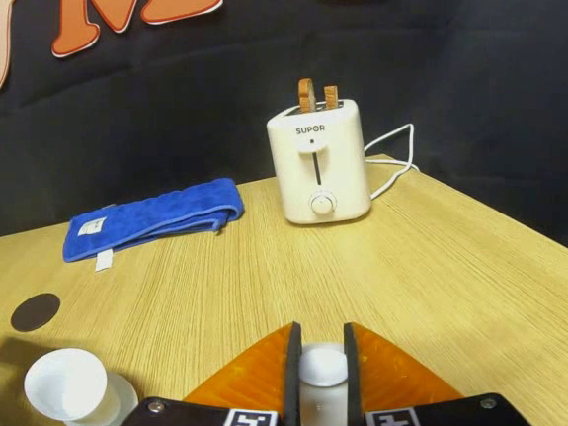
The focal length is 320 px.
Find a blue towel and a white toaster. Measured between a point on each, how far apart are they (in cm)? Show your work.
Blue towel: at (190, 211), depth ≈ 50.2 cm
White toaster: at (317, 138), depth ≈ 39.6 cm
Offset in the image plane ≈ 24.1 cm
Depth offset = 50.2 − 39.6 = 10.6 cm
Distance = √(offset in the image plane² + depth offset²) = √(24.1² + 10.6²) = 26.3 cm
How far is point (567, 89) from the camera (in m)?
0.480
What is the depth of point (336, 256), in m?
0.362
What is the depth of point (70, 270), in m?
0.394
